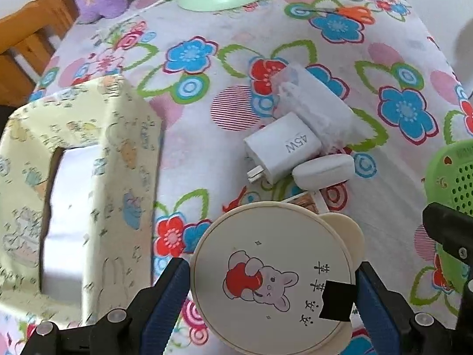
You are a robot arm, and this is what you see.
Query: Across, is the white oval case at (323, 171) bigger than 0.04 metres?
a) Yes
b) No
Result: b)
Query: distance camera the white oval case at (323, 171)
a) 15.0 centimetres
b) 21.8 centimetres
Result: b)
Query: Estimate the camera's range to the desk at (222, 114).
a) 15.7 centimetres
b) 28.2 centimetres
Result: b)
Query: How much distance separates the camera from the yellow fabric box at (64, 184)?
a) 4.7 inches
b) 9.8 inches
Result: b)
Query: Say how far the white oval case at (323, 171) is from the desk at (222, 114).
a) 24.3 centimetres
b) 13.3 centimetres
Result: b)
